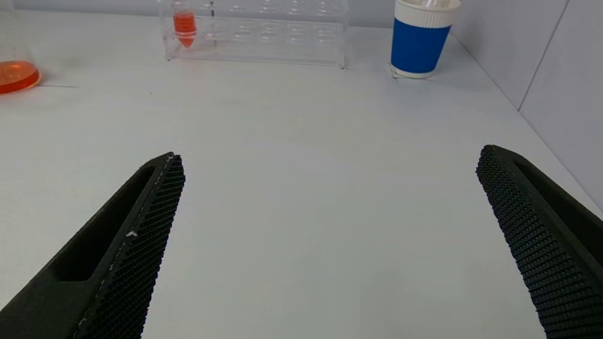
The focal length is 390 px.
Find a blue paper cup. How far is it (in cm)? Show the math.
Position in the image: (422, 23)
Endpoints: (421, 78), (427, 8)
Span in the image = √((427 − 421)² + (78 − 8)²) = 70 px
Physical span ≈ 8.7 cm
Distance from the camera = focal length × physical span / span in the image = 390 × 8.7 / 70 = 48.5 cm
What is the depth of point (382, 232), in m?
0.292
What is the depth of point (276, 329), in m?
0.228
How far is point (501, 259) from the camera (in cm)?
27.7
